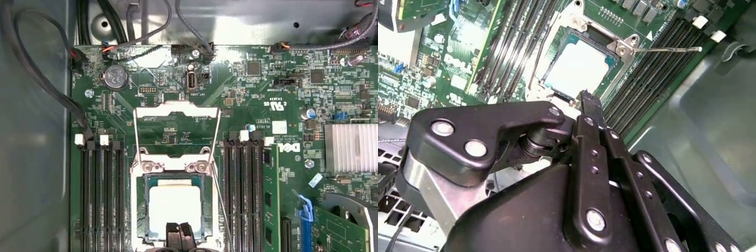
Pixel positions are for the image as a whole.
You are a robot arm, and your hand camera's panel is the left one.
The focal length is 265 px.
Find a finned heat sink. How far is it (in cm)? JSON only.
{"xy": [352, 147], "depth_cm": 22.5}
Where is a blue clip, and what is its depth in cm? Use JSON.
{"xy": [304, 208], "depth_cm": 22.0}
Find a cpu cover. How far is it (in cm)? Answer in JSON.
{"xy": [178, 107], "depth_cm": 18.0}
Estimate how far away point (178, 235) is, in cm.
13.3
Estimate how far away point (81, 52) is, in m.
0.219
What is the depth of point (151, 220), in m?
0.220
